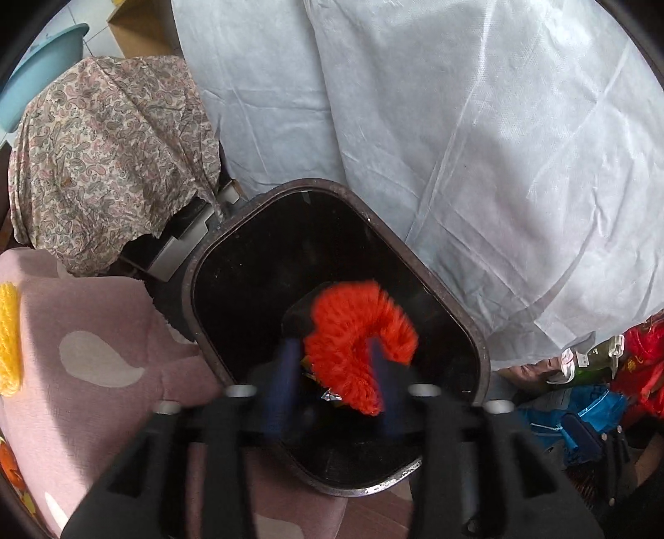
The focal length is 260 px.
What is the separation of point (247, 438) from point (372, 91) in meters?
0.23

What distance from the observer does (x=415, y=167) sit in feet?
0.66

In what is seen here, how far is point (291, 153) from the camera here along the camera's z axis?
33.4 centimetres

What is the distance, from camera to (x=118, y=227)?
18.76 inches

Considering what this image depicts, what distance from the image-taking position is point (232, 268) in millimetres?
286

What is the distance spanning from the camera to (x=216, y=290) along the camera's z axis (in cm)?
27.2

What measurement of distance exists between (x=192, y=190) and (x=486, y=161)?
750 mm

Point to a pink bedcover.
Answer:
(96,373)

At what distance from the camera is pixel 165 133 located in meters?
0.45

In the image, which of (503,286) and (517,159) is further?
(503,286)

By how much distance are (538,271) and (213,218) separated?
926 millimetres

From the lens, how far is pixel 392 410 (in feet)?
0.23

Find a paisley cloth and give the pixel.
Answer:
(108, 158)

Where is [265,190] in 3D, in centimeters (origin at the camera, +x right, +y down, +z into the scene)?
(-13.6, -17.4, 47.6)

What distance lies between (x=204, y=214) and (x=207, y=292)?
661 mm

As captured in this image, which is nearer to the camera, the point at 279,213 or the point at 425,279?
the point at 425,279

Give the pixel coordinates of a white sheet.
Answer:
(457, 145)

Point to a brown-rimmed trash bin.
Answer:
[448,290]

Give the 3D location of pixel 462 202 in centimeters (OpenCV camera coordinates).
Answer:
(10.6, -6.2, 18.4)

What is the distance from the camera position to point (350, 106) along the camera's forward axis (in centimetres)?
19.4

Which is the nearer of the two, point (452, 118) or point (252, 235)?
point (452, 118)
